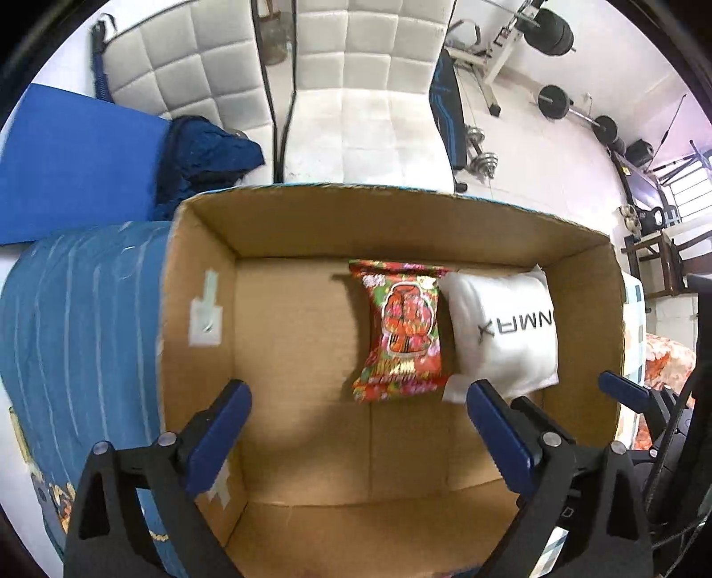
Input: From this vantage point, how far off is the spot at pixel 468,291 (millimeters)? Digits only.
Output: 199
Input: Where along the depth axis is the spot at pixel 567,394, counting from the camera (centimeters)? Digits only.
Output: 20.8
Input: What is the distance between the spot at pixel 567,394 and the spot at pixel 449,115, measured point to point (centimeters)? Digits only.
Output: 122.0
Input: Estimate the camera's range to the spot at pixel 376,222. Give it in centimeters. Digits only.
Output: 17.2
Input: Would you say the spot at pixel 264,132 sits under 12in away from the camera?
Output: No.
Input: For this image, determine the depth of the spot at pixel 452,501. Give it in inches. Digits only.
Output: 8.0
